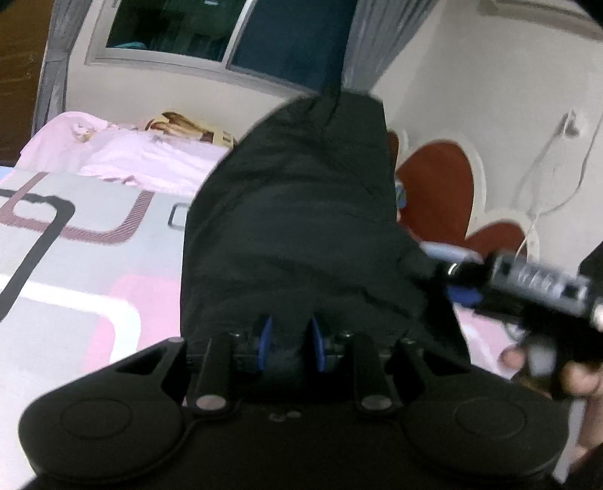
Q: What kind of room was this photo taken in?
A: It was taken in a bedroom.
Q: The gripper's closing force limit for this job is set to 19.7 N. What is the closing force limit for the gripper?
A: 19.7 N
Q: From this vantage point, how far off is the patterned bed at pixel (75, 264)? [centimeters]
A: Approximately 25.9 cm.
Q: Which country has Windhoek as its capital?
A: Namibia
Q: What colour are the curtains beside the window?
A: Grey
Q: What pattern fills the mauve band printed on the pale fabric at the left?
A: Stripes
